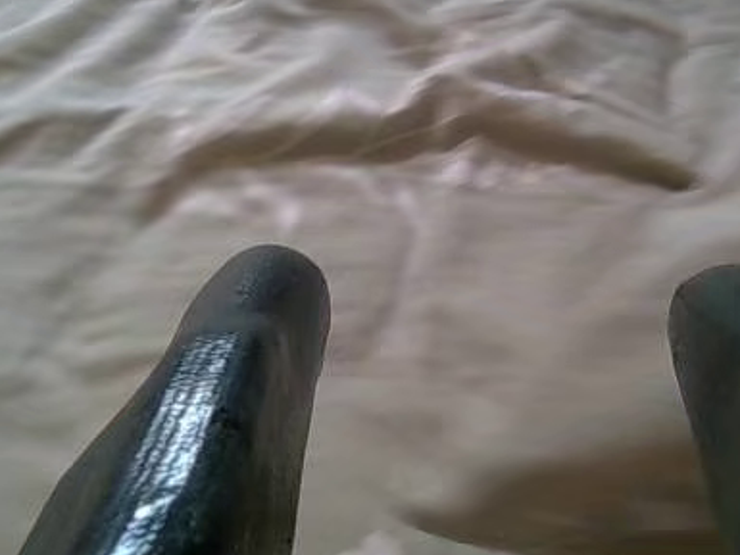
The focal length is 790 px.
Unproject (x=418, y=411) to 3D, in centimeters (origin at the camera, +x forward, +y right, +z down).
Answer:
(30.2, 1.9, 5.2)

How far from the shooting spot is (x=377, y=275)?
1.121ft

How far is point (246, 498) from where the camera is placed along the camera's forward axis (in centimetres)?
6.5

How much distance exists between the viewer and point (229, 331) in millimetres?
77

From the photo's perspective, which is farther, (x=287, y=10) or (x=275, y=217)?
(x=287, y=10)

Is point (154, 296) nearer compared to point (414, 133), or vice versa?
point (154, 296)

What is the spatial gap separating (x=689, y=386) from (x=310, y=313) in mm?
50

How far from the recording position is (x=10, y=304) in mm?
340

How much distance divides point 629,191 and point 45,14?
0.33 metres

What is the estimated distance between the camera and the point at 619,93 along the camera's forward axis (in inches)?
15.96

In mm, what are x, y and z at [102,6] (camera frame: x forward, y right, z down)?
(450, -150, -153)

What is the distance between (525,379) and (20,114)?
0.28m

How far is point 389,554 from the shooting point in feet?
0.89

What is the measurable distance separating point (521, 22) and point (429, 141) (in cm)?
10.9

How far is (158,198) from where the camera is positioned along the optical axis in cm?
37.0

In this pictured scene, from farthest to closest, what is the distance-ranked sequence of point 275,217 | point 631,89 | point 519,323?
point 631,89
point 275,217
point 519,323

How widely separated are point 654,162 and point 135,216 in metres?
0.25

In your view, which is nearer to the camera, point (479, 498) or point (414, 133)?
point (479, 498)

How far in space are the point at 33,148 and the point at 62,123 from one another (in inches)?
0.75

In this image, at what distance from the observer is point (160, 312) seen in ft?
1.10

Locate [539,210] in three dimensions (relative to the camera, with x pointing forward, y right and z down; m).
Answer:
(0.360, 0.080, -0.031)

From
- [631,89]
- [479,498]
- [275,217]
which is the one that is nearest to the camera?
[479,498]

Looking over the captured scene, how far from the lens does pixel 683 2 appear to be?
1.484ft
